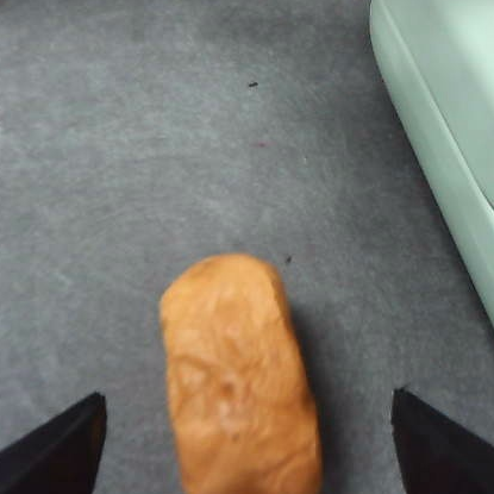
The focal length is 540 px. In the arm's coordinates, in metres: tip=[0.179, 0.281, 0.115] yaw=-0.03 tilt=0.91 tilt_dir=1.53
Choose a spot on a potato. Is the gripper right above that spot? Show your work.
Potato: pixel (241, 401)
Spot straight below the gripper: (247, 458)
Offset right in the picture: about -0.001 m
Offset up in the picture: about 0.016 m
Picture right, in the arm's axes = (cos(yaw), sin(yaw)) = (cos(-0.03), sin(-0.03)) = (1.000, -0.030)
Picture up, in the arm's axes = (-sin(yaw), cos(yaw)) = (0.030, 1.000)
Move = offset right * picture right + offset up * picture up = -0.001 * (1.000, -0.030) + 0.016 * (0.030, 1.000) = (-0.001, 0.016) m
Target = tip + move = (0.179, 0.281) + (-0.001, 0.016) = (0.178, 0.297) m
Distance to move = sqrt((-0.001)^2 + 0.016^2) = 0.016 m
Lined up (within 0.02 m)? 0.016 < 0.02, so yes
